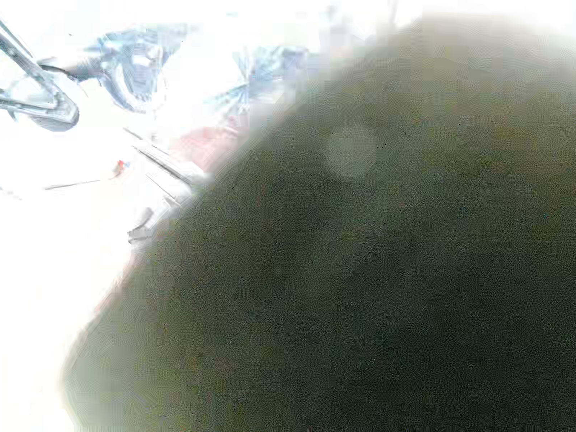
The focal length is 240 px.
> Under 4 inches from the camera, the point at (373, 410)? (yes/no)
Yes
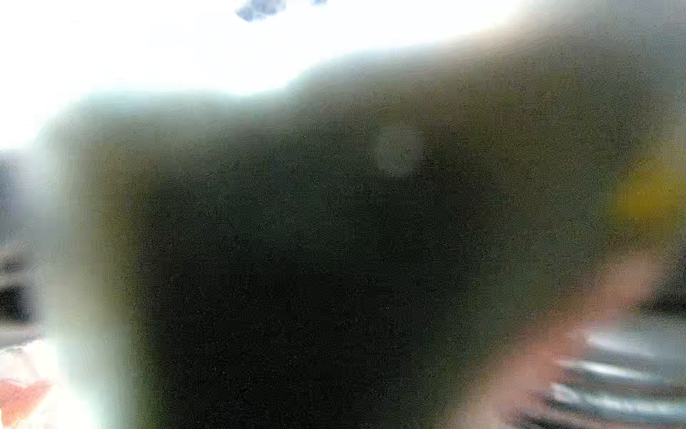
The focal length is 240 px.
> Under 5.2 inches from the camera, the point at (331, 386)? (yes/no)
Yes
